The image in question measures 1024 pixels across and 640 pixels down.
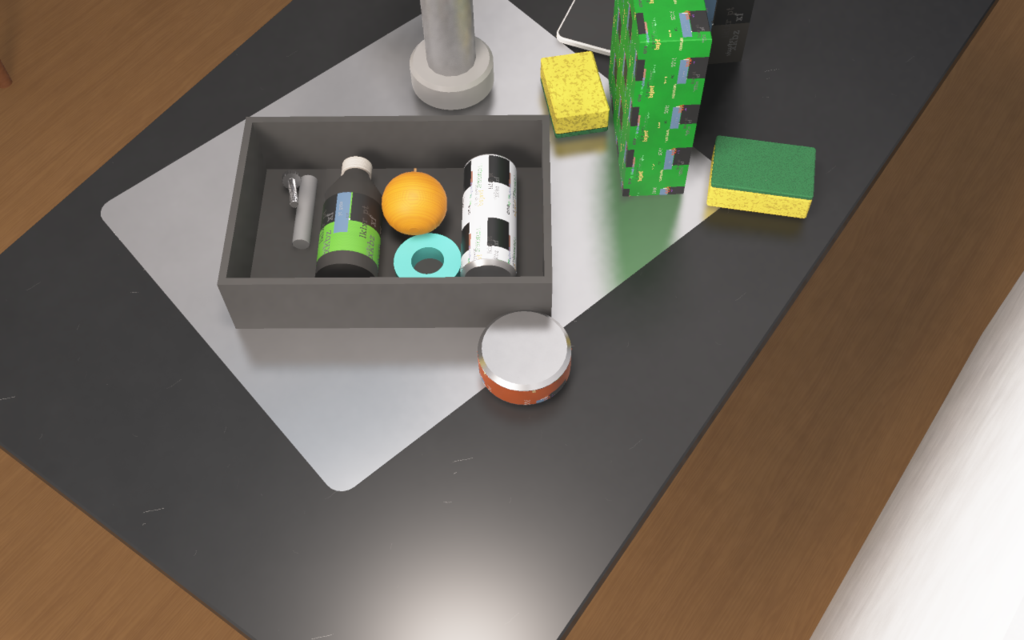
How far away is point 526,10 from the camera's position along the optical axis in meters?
1.28

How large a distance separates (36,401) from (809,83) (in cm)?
85.4

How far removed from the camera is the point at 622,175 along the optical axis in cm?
113.3

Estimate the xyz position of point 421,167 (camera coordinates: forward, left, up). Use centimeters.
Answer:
(115.5, 9.4, 15.8)

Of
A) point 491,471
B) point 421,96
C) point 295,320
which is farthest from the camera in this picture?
point 421,96

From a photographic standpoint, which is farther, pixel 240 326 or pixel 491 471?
pixel 240 326

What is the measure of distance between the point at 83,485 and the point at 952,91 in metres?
1.77

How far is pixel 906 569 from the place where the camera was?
79.2cm

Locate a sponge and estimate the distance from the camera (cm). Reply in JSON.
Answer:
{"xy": [574, 94], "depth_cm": 116.6}

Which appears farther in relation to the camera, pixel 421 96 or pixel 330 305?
pixel 421 96

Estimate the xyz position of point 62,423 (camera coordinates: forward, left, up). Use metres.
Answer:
(1.009, 0.407, -0.094)

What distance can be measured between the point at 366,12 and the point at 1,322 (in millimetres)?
529

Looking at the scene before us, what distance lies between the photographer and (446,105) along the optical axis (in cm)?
119.2

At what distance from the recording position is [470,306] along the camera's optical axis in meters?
1.02

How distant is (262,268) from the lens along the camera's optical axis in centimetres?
109.2

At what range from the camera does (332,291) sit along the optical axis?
39.52 inches

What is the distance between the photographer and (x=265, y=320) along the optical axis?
1046 millimetres

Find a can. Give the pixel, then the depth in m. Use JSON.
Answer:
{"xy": [524, 357], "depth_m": 0.997}

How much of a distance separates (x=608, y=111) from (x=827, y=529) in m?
0.82
